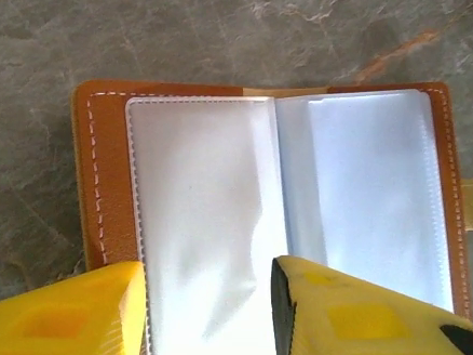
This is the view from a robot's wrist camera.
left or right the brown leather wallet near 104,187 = left
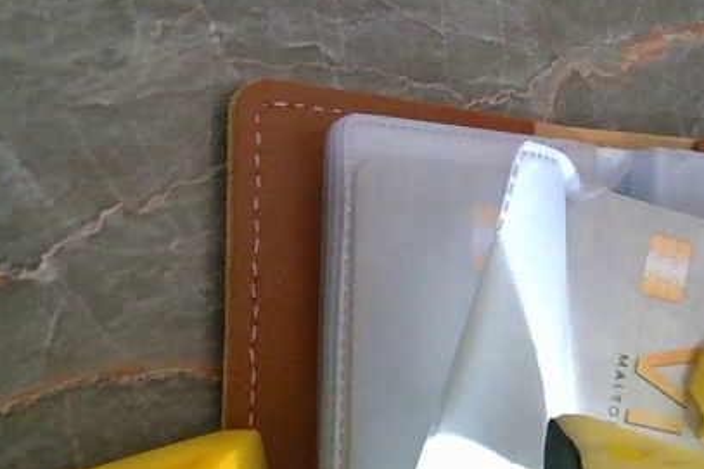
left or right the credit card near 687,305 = right
